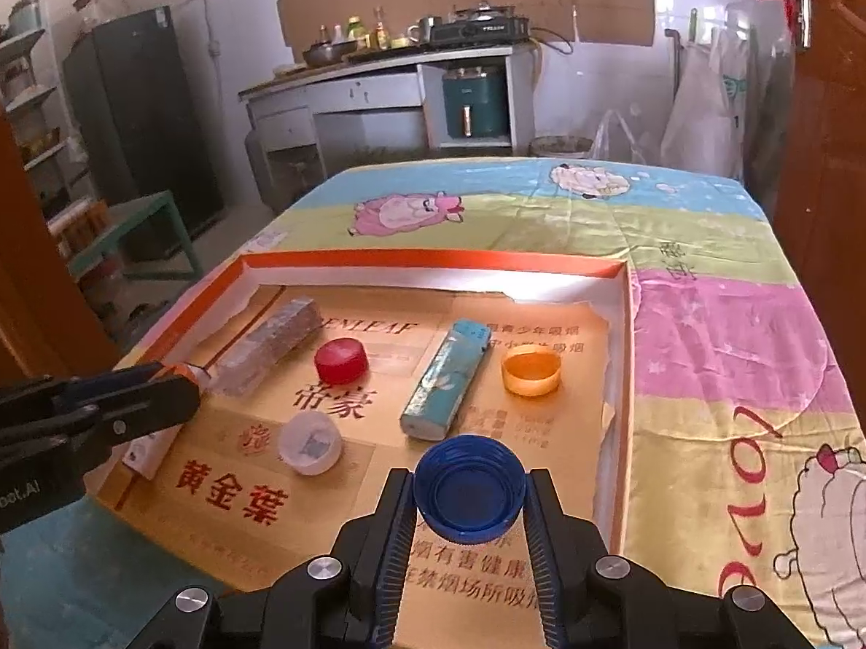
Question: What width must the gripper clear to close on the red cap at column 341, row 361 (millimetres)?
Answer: 29 mm

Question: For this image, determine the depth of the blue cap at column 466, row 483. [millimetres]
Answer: 120 mm

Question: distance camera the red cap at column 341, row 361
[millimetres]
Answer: 241 mm

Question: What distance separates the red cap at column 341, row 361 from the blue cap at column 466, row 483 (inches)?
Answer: 5.7 in

